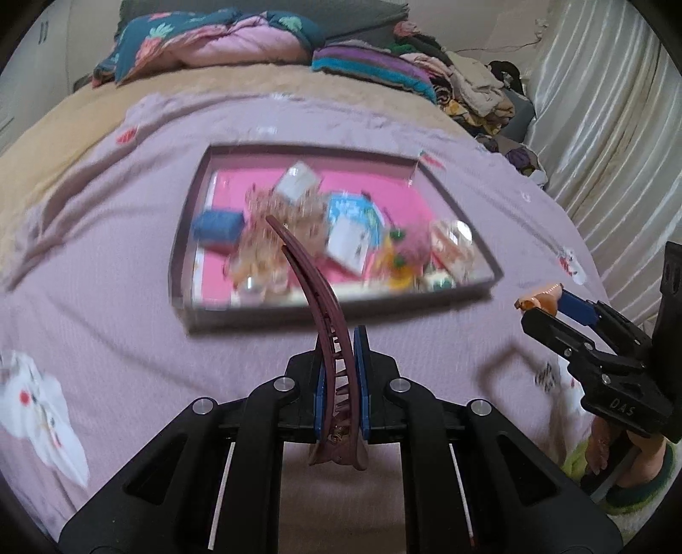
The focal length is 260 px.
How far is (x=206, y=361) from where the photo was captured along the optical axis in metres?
0.159

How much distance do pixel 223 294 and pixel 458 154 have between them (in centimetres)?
59.2

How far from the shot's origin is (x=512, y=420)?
0.580 feet

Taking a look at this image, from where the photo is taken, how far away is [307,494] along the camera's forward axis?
12.1 centimetres

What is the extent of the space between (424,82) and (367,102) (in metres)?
0.597

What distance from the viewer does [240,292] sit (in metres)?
0.184

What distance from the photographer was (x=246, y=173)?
300 millimetres

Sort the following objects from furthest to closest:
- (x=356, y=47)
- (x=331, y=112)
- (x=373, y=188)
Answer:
(x=356, y=47), (x=331, y=112), (x=373, y=188)

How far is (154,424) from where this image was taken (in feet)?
0.389

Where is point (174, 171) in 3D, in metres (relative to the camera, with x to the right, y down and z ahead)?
(-0.204, -0.122, 0.258)

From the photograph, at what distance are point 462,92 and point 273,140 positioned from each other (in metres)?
1.624

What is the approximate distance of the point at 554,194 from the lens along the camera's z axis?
118.8cm

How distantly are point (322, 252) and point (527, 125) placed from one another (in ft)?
6.870

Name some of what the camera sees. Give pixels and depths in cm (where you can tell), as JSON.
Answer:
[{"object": "shallow dark tray", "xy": [299, 309], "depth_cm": 17.4}, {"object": "curtain", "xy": [619, 149]}, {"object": "long maroon hair clip", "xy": [322, 307], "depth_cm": 8.7}, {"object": "hair tie", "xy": [544, 298]}]

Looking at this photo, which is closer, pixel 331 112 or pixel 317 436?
pixel 317 436

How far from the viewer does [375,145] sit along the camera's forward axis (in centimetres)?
43.3

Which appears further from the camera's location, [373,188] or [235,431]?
[373,188]

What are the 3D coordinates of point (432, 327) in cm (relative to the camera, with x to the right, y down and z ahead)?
(8.2, 5.0, 22.1)
